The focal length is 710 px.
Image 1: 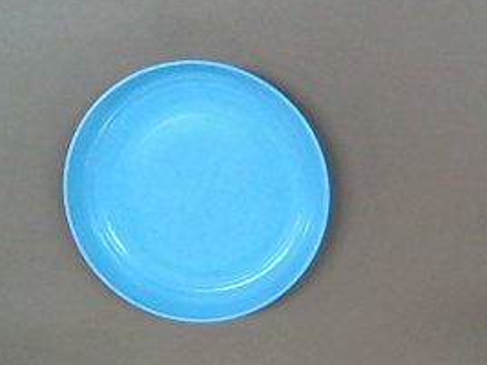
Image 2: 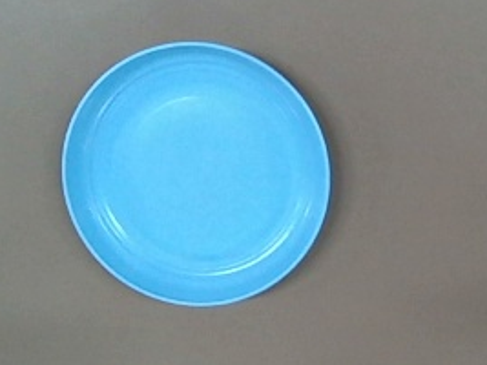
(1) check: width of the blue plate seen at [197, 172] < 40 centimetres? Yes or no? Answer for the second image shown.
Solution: yes
